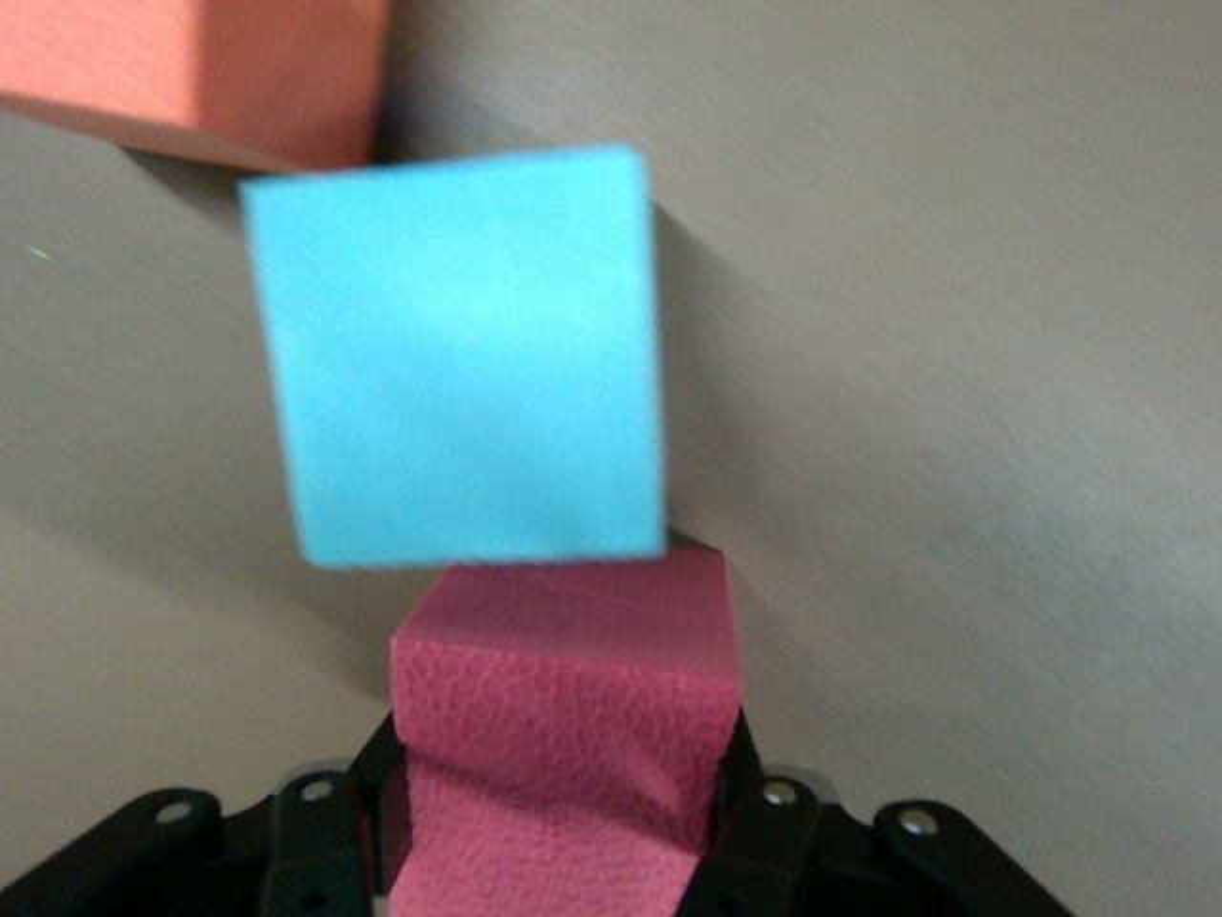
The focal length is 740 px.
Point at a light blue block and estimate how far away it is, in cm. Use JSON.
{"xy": [461, 310], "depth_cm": 11.0}
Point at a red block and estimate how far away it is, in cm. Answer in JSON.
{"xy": [569, 696], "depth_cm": 12.1}
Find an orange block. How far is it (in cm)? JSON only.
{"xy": [252, 85], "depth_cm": 11.5}
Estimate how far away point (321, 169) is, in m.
0.142
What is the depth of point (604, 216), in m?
0.106
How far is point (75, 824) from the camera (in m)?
0.211
